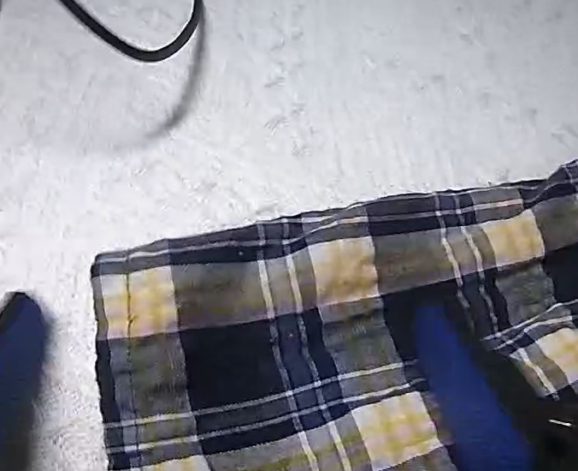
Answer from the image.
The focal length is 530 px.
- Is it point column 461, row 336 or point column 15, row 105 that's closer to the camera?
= point column 461, row 336
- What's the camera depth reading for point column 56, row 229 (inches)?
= 4.1
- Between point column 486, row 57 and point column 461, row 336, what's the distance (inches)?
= 3.8
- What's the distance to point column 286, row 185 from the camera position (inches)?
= 4.6
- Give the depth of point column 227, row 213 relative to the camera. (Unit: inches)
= 4.3
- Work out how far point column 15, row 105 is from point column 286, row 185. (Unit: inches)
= 2.8
